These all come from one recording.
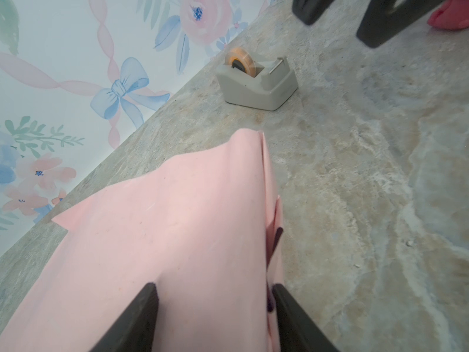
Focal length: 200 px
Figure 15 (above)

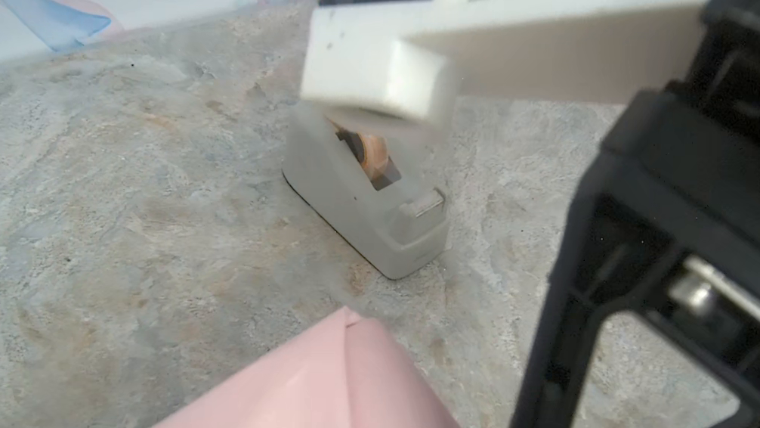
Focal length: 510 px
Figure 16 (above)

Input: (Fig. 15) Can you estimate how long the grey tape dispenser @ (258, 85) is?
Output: 12.0cm.
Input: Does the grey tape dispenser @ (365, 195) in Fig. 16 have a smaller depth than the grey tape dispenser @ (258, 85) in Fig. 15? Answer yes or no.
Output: No.
